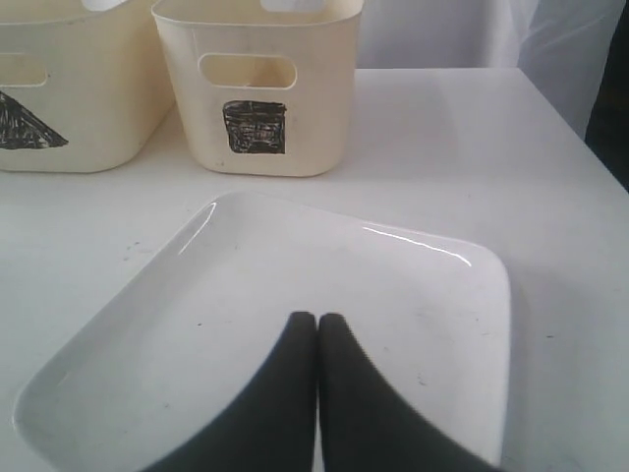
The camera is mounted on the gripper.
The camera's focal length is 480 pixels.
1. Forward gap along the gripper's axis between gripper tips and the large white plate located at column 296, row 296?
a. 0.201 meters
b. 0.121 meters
a
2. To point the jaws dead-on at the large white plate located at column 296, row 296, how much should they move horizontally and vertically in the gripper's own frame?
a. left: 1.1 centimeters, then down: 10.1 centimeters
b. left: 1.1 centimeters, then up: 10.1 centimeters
a
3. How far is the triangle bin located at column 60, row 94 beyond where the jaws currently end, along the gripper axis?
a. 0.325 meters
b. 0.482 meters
a
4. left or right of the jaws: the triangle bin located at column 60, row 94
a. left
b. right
a
